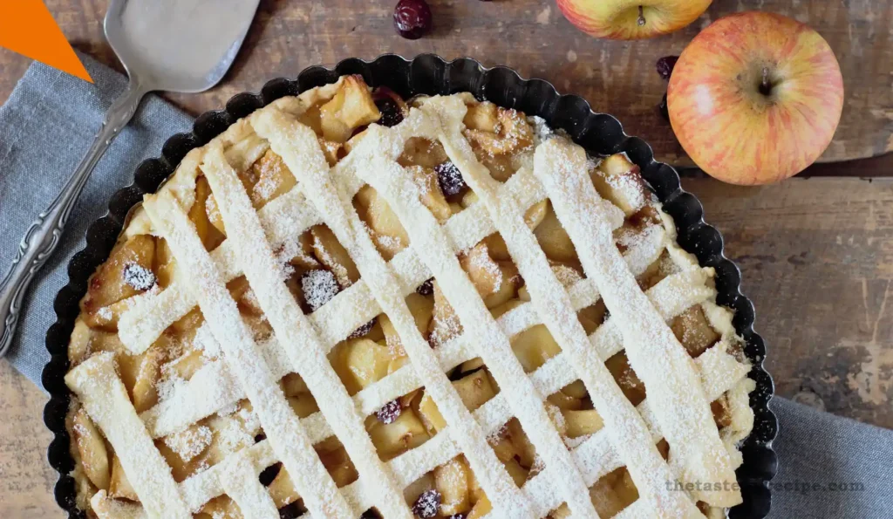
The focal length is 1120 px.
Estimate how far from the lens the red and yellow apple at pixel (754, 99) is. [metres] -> It's roughly 0.457 m from the lens.
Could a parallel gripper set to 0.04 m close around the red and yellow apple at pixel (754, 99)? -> No
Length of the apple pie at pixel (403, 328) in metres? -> 0.262 m end to end.
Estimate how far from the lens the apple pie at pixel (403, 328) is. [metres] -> Somewhere near 0.435 m.
